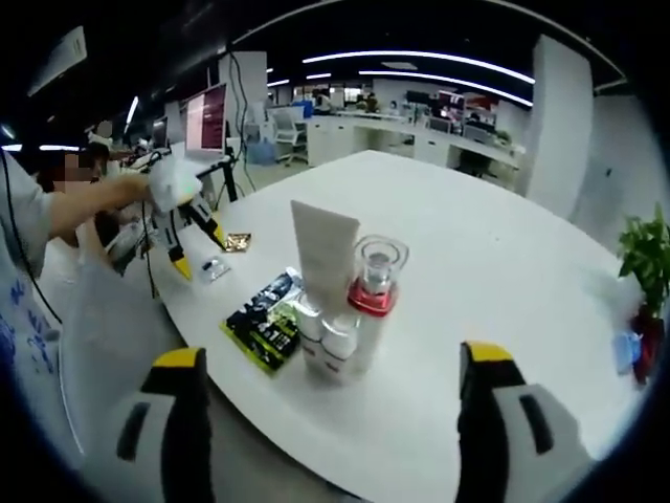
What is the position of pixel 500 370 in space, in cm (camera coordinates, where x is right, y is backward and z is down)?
(6.9, -6.1, 4.9)

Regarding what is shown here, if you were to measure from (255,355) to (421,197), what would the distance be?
609 millimetres

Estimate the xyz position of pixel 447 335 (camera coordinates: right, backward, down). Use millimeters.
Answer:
(161, -266, 121)

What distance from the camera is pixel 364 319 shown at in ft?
0.564

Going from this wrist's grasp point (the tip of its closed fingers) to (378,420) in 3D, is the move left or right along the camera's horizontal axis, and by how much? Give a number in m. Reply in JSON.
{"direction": "right", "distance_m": 0.038}

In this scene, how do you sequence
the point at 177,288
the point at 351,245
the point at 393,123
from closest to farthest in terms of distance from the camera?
the point at 351,245 → the point at 177,288 → the point at 393,123

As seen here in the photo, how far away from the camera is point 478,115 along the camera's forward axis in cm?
327.6

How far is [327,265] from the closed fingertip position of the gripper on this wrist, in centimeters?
6.6

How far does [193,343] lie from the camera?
25.3 cm

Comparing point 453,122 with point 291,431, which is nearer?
point 291,431

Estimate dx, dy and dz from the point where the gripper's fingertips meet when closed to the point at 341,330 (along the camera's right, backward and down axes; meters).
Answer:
(-0.005, -0.032, 0.005)

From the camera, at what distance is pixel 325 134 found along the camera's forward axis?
266.4 centimetres

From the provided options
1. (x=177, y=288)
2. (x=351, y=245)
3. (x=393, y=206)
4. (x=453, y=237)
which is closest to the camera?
(x=351, y=245)

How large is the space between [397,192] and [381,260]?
0.559 metres

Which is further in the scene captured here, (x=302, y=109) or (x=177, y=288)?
(x=302, y=109)

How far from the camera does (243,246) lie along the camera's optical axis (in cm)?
43.3

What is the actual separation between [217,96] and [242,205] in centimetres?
36.0

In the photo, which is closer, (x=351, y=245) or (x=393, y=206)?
(x=351, y=245)

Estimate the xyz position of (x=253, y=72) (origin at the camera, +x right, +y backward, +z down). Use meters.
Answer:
(-1.548, -3.038, -3.455)

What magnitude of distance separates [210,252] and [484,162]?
3163mm

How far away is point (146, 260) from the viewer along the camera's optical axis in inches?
15.77

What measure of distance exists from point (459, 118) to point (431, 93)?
3.616 ft

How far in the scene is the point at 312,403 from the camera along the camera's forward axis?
0.203 m

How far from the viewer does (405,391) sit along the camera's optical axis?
0.688 feet

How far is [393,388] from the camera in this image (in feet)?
0.706

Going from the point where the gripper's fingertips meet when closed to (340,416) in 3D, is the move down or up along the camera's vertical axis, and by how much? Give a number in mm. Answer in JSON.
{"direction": "down", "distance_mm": 125}

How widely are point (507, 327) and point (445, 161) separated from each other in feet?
7.129
